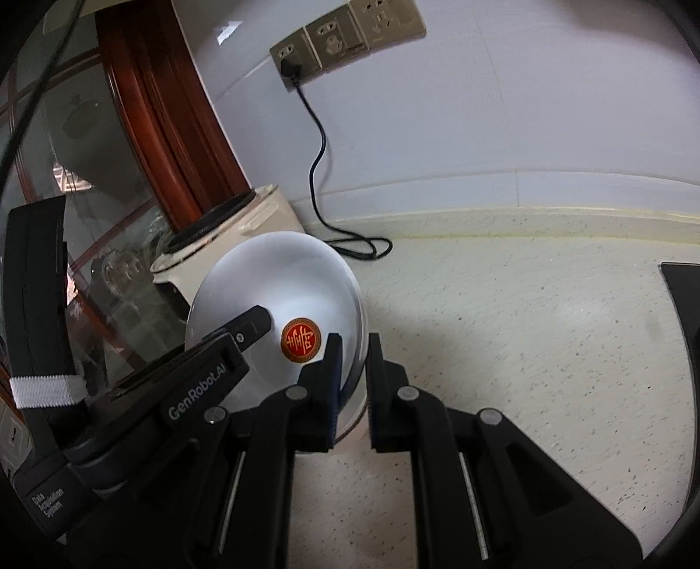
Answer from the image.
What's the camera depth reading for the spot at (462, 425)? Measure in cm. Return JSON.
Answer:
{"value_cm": 6.6}
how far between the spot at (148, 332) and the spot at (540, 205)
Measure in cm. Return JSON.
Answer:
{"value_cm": 86.0}
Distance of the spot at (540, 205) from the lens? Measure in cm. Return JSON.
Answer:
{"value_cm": 30.7}
